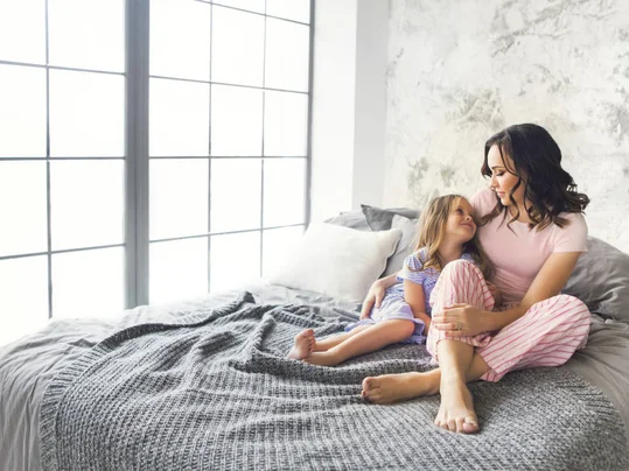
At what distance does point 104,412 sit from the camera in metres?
1.67

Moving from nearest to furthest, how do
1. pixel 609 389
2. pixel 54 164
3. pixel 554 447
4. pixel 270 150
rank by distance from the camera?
pixel 554 447
pixel 609 389
pixel 54 164
pixel 270 150

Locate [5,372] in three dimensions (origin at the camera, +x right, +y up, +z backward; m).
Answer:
(-0.84, -0.37, -2.00)

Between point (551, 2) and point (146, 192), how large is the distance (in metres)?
2.05

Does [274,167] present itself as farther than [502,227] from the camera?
Yes

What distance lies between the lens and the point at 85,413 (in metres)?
1.70

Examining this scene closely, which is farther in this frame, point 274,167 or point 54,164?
point 274,167

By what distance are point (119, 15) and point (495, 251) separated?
195 cm

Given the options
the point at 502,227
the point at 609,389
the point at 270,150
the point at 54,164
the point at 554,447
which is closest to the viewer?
the point at 554,447

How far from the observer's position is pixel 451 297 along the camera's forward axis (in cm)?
195

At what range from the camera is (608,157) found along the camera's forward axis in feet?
10.7

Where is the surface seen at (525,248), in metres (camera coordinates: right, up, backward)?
(0.63, -0.04, -2.19)

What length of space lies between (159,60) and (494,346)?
7.21 feet

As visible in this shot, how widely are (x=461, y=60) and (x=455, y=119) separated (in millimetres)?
300

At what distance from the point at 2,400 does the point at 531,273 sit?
60.1 inches

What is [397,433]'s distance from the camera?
5.06ft

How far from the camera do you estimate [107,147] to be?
126 inches

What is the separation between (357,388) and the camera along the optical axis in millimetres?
1818

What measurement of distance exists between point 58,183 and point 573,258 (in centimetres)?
205

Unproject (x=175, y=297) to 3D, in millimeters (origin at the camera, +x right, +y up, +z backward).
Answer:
(-686, -308, -3647)

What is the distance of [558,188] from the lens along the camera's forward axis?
215cm

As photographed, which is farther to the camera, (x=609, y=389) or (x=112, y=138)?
(x=112, y=138)

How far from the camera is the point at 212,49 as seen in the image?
368 centimetres
